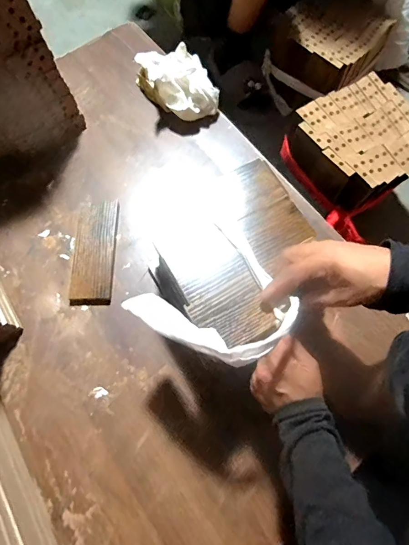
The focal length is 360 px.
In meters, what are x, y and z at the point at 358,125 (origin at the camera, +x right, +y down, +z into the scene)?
(0.275, -0.263, 0.619)

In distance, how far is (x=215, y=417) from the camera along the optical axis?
21.20 inches

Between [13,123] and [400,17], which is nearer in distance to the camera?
[13,123]

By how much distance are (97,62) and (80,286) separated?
50.7 cm

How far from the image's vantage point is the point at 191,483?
50.9cm

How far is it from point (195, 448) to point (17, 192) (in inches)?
20.22

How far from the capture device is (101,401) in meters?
0.544

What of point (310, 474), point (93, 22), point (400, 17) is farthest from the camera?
point (93, 22)

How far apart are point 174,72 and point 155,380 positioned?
546 millimetres

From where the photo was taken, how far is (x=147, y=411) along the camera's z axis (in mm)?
535

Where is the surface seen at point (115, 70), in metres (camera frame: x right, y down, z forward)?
(-0.193, -0.438, 0.754)

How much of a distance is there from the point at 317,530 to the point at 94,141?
26.07 inches

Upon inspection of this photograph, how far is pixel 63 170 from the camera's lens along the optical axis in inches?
25.95

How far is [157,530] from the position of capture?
493mm

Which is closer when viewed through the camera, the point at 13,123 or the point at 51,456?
the point at 51,456

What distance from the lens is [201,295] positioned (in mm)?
413

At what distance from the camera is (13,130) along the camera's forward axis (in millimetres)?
630

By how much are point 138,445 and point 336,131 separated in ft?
1.943

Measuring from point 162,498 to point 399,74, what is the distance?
1033 mm

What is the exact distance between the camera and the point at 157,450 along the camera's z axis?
521 mm

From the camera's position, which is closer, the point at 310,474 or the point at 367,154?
the point at 310,474

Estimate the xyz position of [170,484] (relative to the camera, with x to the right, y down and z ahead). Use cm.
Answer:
(-4.4, 28.0, 50.7)

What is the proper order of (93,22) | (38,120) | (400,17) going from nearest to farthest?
(38,120) < (400,17) < (93,22)
